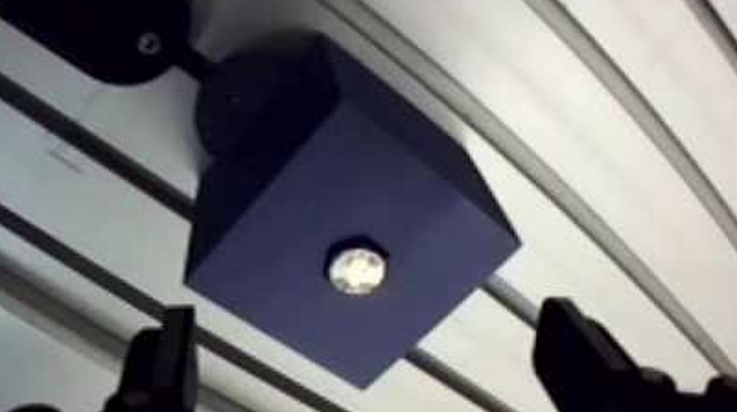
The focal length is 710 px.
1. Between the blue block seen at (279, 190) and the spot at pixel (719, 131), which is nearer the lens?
The blue block seen at (279, 190).
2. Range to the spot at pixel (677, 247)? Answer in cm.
31.7 cm.
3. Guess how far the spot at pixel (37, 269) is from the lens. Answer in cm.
27.7 cm.
